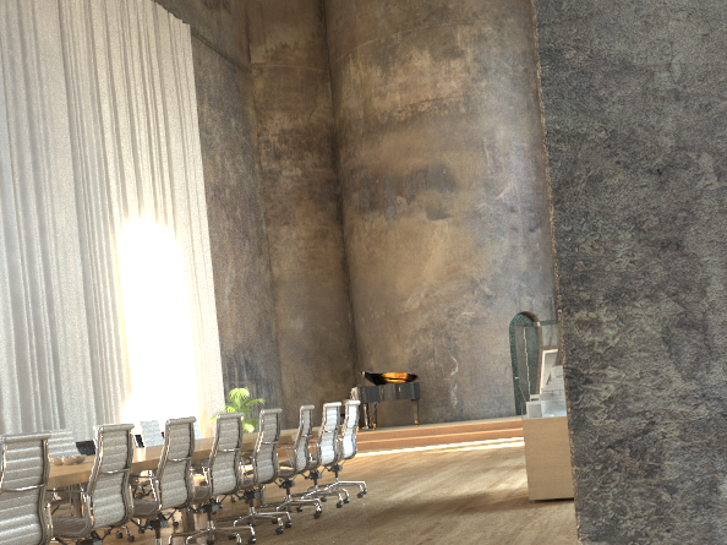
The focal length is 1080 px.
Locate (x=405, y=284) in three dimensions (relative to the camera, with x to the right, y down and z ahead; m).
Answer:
(0.94, 0.29, 24.43)

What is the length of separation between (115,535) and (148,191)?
10729mm

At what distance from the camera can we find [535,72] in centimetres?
2553

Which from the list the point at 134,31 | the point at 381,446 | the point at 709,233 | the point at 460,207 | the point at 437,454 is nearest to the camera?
the point at 709,233

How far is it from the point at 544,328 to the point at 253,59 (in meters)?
24.5

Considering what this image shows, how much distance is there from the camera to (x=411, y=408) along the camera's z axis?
24.2 meters

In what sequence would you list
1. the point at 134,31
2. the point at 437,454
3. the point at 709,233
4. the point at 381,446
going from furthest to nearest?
the point at 381,446 > the point at 134,31 > the point at 437,454 > the point at 709,233

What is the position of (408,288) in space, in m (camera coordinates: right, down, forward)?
(0.99, 0.37, 24.38)

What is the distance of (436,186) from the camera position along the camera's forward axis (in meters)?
24.3

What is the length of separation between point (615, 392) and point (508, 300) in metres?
21.8

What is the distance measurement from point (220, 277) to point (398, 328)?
447 centimetres

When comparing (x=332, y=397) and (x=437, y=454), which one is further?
(x=332, y=397)

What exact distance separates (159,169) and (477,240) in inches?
302

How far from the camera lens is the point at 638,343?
2475 millimetres

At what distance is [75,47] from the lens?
17.3 metres

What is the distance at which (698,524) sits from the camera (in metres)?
2.40

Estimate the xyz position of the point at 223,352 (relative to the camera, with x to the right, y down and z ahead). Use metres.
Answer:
(-2.86, 1.61, 21.90)

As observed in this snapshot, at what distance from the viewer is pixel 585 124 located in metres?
2.55

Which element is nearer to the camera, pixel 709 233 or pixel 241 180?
pixel 709 233

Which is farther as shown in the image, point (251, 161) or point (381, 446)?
point (251, 161)

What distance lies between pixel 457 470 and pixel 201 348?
26.4ft

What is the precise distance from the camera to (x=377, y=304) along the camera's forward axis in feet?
81.8

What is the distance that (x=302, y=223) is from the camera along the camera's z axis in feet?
84.8
